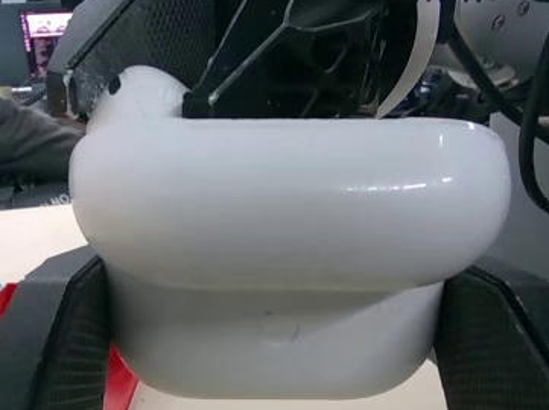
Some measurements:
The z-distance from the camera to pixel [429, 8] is 16.7 centimetres.
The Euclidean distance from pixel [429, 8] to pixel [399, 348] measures 11.1 centimetres.
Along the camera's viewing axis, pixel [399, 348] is 8.9 centimetres out.
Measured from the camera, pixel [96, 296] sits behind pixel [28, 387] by 2.3 centimetres.
